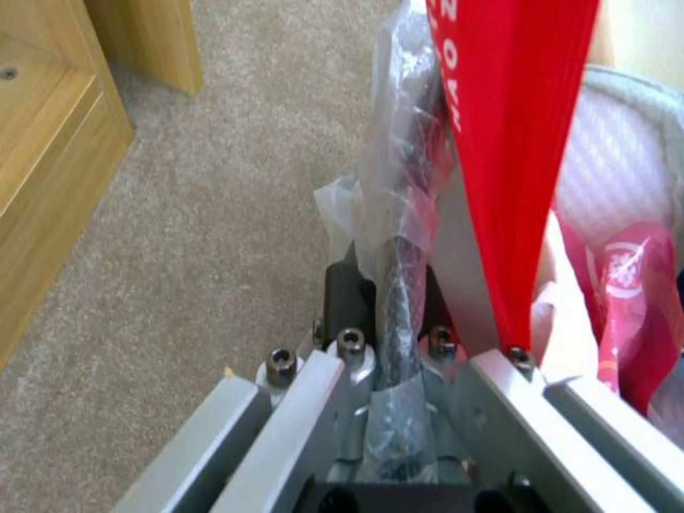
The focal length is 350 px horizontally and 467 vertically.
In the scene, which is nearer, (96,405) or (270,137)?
(96,405)

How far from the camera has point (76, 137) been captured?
34.8 cm

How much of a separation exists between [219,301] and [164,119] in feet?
0.704

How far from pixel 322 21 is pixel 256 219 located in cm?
29.9

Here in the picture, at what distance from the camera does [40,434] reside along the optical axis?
316mm

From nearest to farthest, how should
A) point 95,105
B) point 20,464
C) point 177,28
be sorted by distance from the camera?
point 20,464, point 95,105, point 177,28

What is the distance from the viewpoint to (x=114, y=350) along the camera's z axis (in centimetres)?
35.1

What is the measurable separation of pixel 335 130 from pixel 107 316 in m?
0.329

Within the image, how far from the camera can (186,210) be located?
1.376 feet

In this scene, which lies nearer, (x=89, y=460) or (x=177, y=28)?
(x=89, y=460)

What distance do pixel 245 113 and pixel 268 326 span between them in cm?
23.6

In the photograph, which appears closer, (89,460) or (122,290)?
(89,460)

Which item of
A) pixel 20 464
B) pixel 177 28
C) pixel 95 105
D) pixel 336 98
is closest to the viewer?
pixel 20 464

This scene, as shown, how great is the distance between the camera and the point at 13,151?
0.309 metres

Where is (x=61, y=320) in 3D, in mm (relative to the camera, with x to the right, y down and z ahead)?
(-288, 46, 352)

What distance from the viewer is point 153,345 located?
0.359 metres

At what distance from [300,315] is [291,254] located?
60 millimetres

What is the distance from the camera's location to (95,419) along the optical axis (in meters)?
0.327

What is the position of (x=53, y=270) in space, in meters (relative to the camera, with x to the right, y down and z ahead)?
(-0.301, 0.008, 0.357)

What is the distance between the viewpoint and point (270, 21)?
1.791 ft

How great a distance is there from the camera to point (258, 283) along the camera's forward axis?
0.402m

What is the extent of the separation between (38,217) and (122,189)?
0.099m

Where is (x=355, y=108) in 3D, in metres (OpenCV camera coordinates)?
(0.022, -0.170, 0.515)
